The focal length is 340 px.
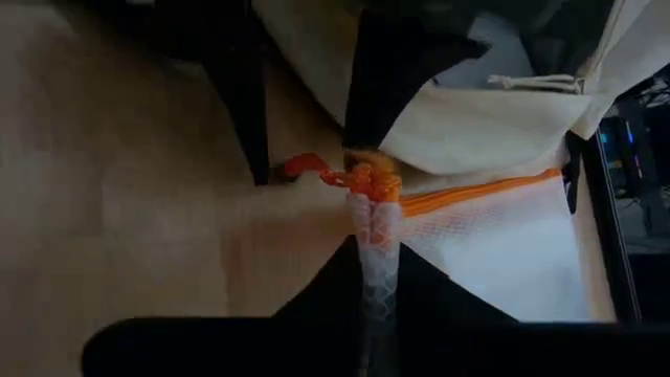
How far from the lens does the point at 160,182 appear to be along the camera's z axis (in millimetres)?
144

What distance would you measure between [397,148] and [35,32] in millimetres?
171

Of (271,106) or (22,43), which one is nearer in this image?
(22,43)

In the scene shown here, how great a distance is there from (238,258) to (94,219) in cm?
5.9

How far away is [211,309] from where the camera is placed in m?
0.147

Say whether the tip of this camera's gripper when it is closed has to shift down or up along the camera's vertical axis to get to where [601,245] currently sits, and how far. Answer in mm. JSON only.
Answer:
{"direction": "down", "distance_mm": 53}

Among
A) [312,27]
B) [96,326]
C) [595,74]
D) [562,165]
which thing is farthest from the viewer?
[562,165]

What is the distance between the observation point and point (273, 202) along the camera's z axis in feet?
0.569

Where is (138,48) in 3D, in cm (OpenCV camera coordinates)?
(-8.7, -6.2, 14.7)

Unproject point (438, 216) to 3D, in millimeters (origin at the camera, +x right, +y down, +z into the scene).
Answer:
(62, 16, 208)

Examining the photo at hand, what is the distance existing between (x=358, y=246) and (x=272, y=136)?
0.106m

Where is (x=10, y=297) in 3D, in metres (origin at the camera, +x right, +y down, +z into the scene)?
(-0.108, 0.036, 0.111)

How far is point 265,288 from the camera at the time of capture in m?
0.163

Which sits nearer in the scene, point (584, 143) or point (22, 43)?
point (22, 43)

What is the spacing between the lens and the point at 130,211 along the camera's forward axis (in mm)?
136

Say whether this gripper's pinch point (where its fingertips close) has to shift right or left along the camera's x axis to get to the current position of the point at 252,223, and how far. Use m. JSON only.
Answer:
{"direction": "left", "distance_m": 0.051}

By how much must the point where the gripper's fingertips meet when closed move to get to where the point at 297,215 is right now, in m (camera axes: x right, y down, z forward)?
(-0.031, -0.005, 0.071)

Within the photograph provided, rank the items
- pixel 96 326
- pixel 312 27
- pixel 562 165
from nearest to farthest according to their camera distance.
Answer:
1. pixel 96 326
2. pixel 312 27
3. pixel 562 165

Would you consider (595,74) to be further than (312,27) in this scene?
Yes

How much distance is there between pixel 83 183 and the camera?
0.419 ft

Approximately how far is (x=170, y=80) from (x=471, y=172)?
7.45 inches

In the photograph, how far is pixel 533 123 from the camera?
0.752 ft

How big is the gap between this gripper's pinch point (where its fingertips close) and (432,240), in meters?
0.103

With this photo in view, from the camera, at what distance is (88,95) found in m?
0.133

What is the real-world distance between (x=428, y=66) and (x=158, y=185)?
120 mm

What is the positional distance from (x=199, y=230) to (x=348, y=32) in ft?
0.407

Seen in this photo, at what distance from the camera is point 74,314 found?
12.0 centimetres
